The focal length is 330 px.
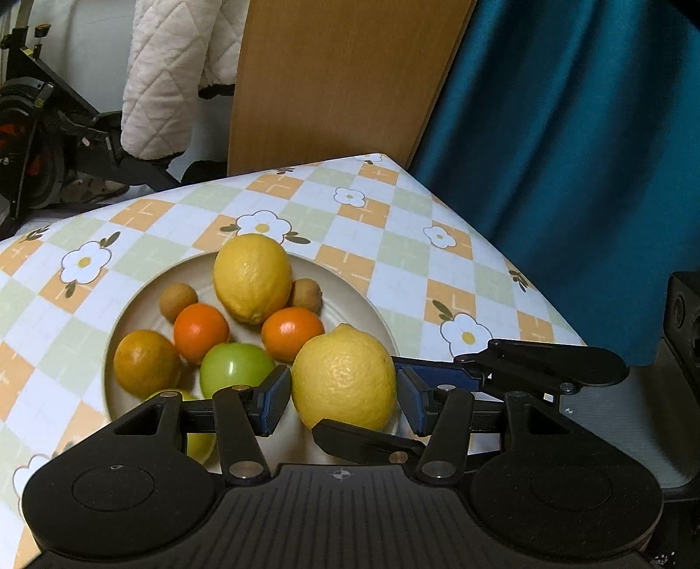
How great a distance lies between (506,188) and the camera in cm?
46.0

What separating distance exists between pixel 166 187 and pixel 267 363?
912mm

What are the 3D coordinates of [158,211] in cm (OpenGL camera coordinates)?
(-19.3, 8.8, -29.5)

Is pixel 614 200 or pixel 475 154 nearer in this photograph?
pixel 614 200

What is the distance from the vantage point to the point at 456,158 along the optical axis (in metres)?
0.49

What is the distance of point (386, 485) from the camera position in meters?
0.05

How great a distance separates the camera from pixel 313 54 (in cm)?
37.6

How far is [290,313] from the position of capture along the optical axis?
0.21m

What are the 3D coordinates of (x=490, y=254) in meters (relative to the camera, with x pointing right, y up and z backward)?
(0.184, 0.051, -0.377)

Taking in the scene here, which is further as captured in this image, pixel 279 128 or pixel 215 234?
pixel 279 128

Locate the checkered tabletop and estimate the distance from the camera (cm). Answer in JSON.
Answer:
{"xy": [393, 244], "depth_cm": 33.9}

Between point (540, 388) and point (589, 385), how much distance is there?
27 mm

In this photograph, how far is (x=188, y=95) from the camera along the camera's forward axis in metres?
0.50

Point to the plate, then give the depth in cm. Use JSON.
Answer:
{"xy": [131, 315], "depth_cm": 19.0}

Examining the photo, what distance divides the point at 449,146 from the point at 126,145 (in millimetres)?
634

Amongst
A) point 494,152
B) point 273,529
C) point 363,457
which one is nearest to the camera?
point 273,529

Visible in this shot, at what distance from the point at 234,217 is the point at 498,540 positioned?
32.8cm

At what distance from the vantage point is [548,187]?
39.3cm

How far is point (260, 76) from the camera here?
0.40 meters
